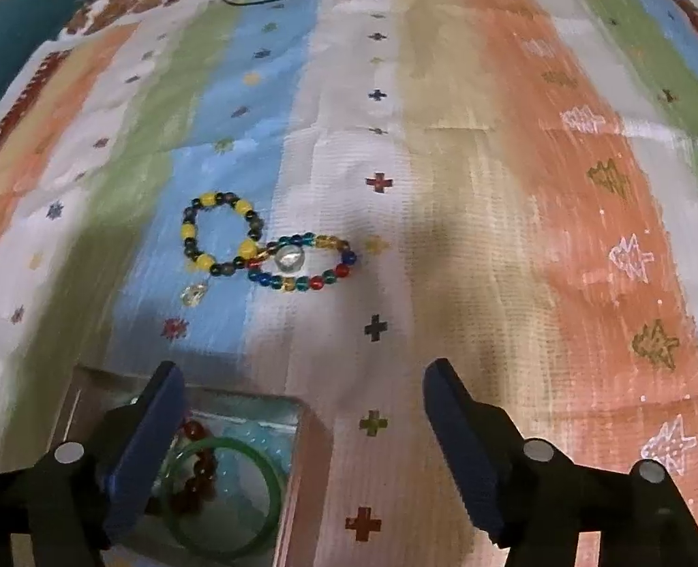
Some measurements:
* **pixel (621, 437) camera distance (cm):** 19.5
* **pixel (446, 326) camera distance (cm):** 24.6
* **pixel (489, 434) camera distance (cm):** 8.5
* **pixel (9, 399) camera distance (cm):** 25.3
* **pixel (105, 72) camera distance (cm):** 49.7
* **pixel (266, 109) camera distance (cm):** 37.5
